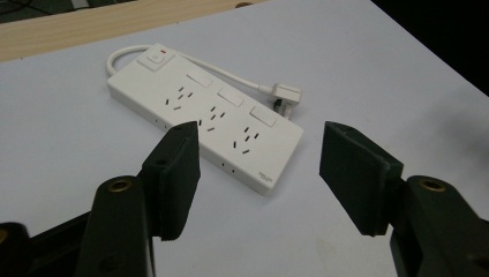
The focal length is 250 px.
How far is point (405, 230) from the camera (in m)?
0.071
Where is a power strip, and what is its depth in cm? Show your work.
Pixel: (208, 115)
Endpoints: (129, 63), (286, 164)
Size in pixels = sqrt((286 - 129)^2 + (164 - 63)^2) = 187 px
Actual size ≈ 21.2 cm
Distance = focal length * actual size / size in pixels = 250 * 21.2 / 187 = 28.3 cm
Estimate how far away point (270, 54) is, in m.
0.360
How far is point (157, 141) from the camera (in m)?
0.273
